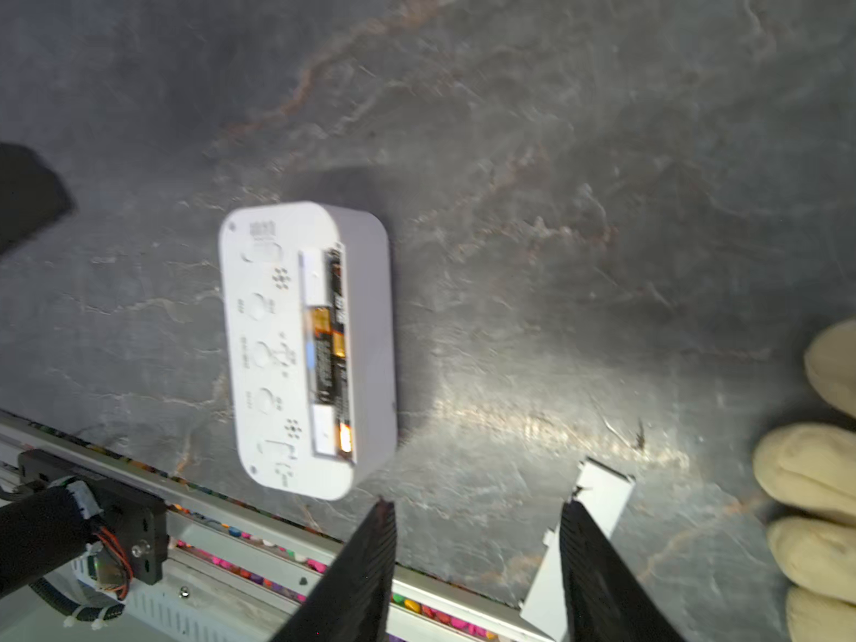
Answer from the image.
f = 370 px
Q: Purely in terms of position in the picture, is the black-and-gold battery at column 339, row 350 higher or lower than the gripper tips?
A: higher
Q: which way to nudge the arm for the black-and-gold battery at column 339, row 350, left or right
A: left
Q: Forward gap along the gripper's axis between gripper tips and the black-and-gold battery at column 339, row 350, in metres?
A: 0.084
